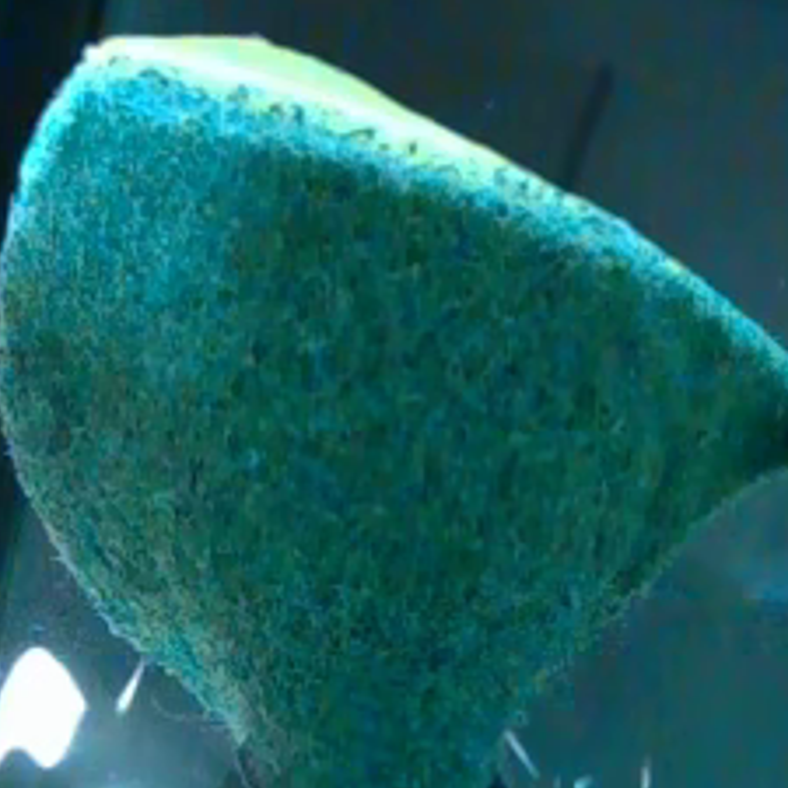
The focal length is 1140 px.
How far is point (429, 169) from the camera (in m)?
0.07
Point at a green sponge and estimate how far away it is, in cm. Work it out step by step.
Pixel: (394, 408)
Endpoints: (25, 163), (562, 665)
Span in the image = sqrt((562 - 25)^2 + (665 - 163)^2) = 735 px
Real span: about 5.1 cm
Distance from the camera = focal length * real span / span in the image = 1140 * 5.1 / 735 = 7.9 cm
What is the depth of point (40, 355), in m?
0.08
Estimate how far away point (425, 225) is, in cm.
7.3
